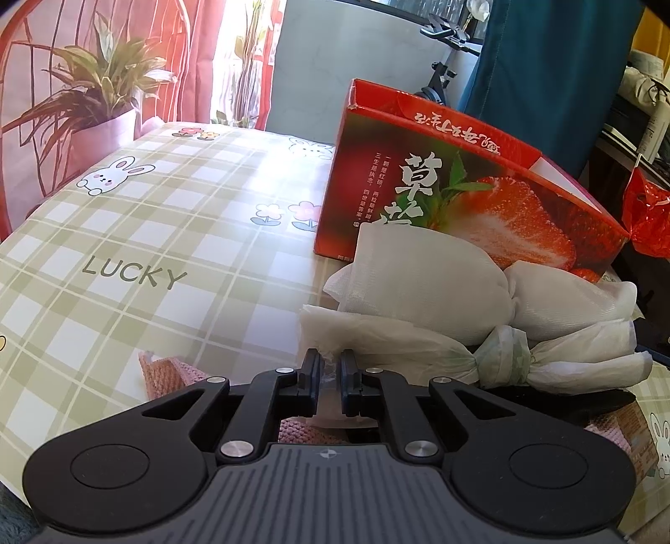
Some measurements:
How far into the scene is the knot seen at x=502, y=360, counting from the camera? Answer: around 15.6 cm
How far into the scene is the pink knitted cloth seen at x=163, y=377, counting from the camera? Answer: around 14.5 cm
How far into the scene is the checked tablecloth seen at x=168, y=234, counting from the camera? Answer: around 24.3 cm
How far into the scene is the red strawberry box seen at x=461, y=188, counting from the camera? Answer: around 20.7 cm
